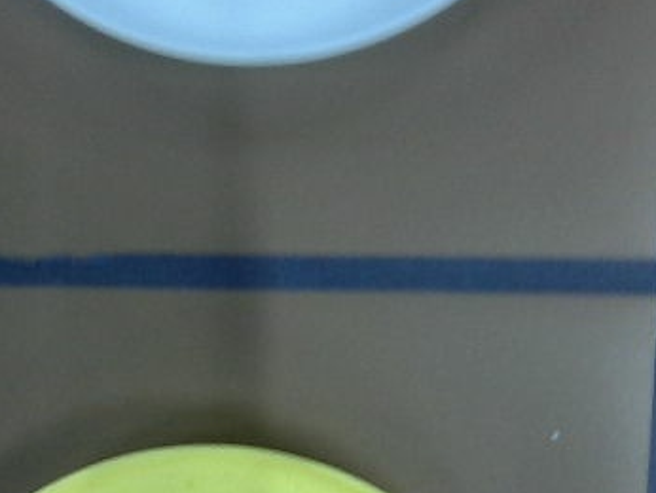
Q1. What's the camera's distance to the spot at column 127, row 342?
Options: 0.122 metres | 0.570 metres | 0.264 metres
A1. 0.264 metres

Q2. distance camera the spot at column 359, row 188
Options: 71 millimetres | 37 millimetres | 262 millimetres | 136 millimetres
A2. 262 millimetres

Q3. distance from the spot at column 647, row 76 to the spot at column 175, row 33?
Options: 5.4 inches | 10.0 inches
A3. 5.4 inches

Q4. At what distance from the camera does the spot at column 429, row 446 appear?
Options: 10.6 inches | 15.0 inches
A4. 10.6 inches

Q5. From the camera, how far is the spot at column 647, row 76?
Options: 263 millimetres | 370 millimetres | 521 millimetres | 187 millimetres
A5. 263 millimetres

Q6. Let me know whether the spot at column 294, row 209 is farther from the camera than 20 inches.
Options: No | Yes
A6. No

